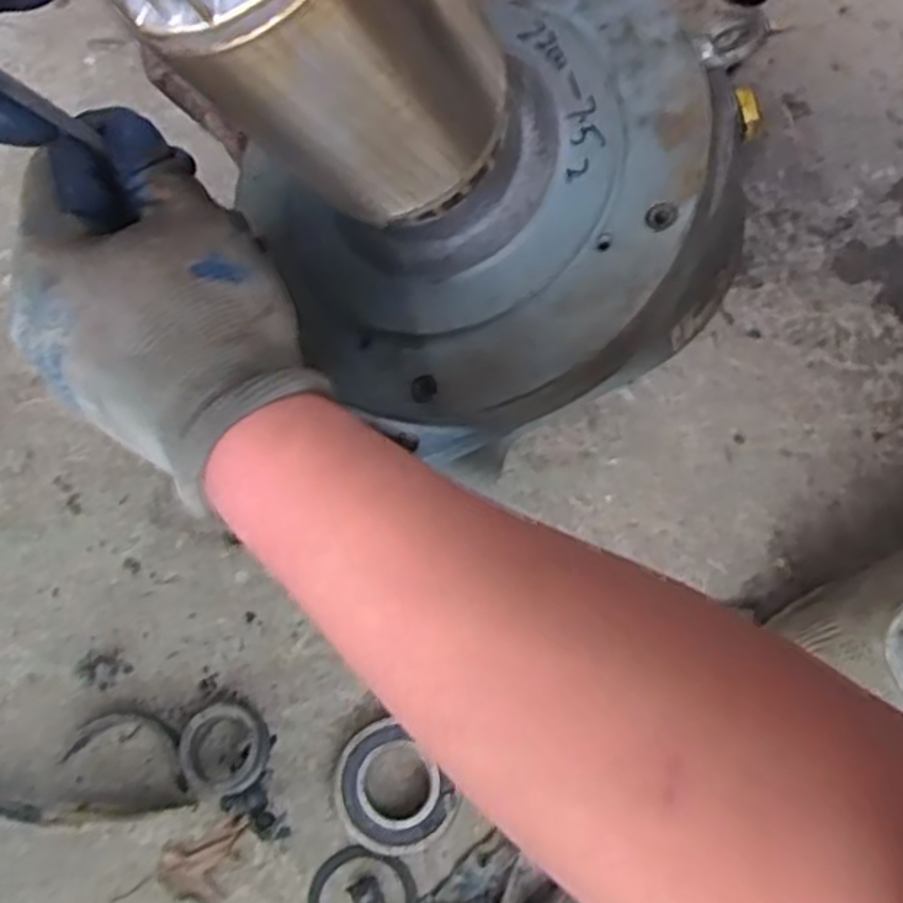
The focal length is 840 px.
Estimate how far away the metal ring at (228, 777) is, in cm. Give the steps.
Opposite edges: (221, 700), (221, 798)
True span ~ 5.4 cm
Span in the image = 798 - 700 = 98 px
Depth = focal length * true span / span in the image = 840 * 5.4 / 98 = 46.3 cm
